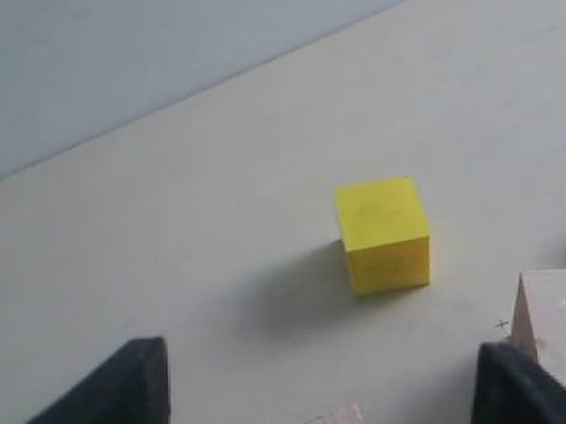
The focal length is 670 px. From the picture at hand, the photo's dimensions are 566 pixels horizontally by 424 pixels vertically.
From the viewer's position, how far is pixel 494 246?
517mm

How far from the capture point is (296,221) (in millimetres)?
568

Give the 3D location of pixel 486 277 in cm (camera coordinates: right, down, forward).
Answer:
(15.4, 5.0, 50.1)

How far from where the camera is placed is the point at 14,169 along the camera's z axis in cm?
66.5

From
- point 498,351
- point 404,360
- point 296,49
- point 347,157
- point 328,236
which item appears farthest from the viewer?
point 296,49

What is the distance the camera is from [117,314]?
0.539m

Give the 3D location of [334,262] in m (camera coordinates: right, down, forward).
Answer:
(0.041, 0.040, 0.533)

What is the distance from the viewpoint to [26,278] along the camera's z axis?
0.579 meters

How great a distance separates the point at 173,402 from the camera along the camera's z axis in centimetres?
48.1

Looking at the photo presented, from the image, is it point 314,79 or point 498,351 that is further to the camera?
point 314,79

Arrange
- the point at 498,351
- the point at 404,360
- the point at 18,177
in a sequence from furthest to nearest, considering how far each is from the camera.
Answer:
the point at 18,177, the point at 404,360, the point at 498,351

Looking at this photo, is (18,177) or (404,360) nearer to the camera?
(404,360)

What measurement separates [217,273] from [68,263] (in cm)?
13.2

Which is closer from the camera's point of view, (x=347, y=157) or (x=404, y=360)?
(x=404, y=360)

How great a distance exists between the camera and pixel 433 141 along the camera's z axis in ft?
1.971

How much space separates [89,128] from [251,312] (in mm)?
277

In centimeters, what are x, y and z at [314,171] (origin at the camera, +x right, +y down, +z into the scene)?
(2.8, -3.7, 60.1)

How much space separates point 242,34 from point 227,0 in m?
0.042

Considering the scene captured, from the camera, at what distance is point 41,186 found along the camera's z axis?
25.52 inches

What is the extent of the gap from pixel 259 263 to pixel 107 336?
0.129 meters

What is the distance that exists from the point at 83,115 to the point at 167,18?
0.405ft

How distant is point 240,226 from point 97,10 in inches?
8.95

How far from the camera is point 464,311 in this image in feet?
1.590
